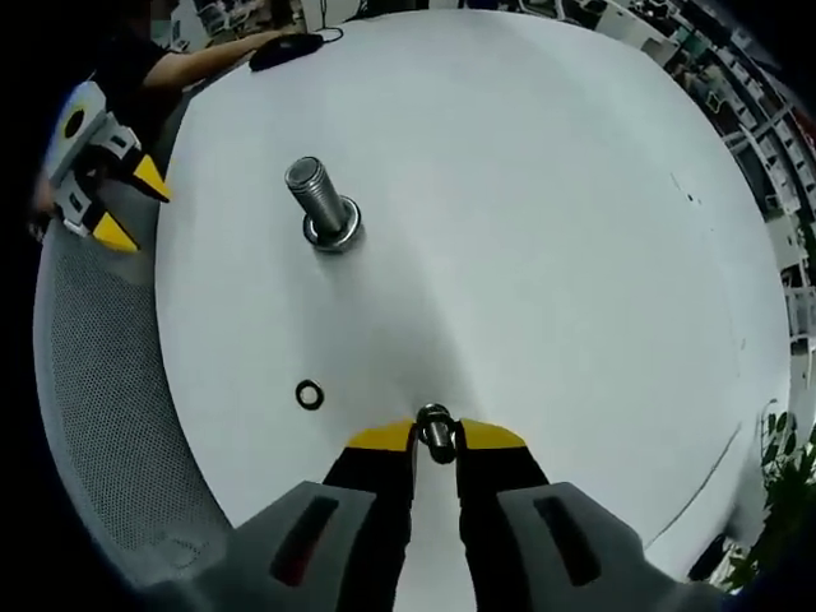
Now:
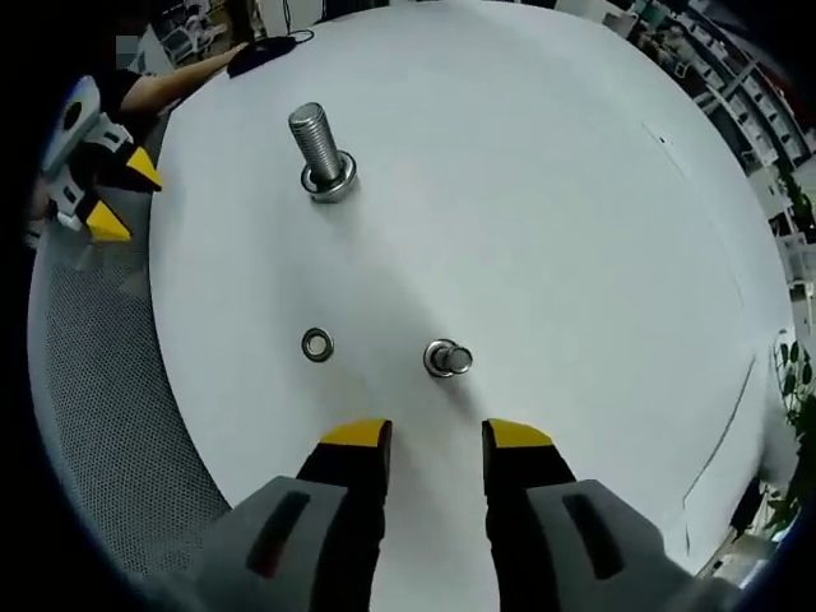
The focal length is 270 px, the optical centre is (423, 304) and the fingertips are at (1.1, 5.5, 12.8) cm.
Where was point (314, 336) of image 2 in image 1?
[306, 386]
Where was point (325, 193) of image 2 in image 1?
[327, 245]
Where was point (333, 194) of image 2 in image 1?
[335, 246]
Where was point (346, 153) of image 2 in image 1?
[351, 200]
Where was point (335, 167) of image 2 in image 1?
[338, 220]
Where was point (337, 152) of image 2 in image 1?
[339, 204]
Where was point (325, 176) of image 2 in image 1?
[327, 228]
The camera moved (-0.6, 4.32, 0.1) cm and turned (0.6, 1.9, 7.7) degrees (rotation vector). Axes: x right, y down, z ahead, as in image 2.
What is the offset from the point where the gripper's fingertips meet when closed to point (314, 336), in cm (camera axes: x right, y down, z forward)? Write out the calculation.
Match in image 1: (306, 386)
Lens distortion: too large to triangulate
Depth by eye: about 14.6 cm
Right of the camera: about -6.3 cm
Down from the camera: about 1.8 cm
From the fingertips = (right, down, depth) - fingertips = (-6.3, 1.8, 14.6) - (1.1, 5.5, 12.8) = (-7.4, -3.7, 1.8) cm
Would closing now pinch that exact spot? no
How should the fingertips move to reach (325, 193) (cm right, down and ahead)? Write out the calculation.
Match in image 1: (327, 245)
Lens distortion: too large to triangulate
Depth by eye: about 14.8 cm
Right of the camera: about -6.0 cm
Down from the camera: about -6.9 cm
From the fingertips = (right, down, depth) - fingertips = (-6.0, -6.9, 14.8) - (1.1, 5.5, 12.8) = (-7.1, -12.4, 2.0) cm
Would closing now pinch that exact spot? no
